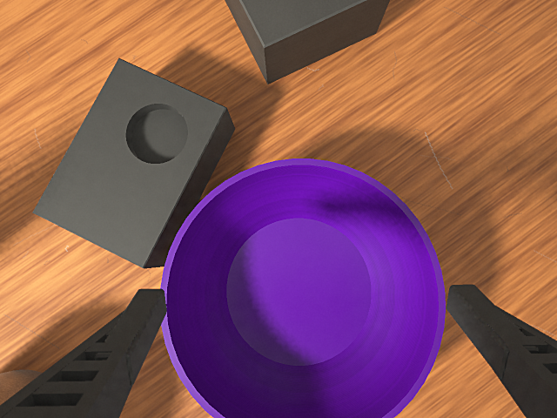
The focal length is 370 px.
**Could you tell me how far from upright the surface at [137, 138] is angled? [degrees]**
90°

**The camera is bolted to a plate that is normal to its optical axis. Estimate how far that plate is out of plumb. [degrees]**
83°

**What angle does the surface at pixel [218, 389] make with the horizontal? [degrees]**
65°

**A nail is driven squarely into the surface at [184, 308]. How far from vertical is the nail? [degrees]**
62°

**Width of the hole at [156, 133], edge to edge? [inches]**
1 inch

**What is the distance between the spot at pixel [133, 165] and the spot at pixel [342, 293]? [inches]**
4 inches

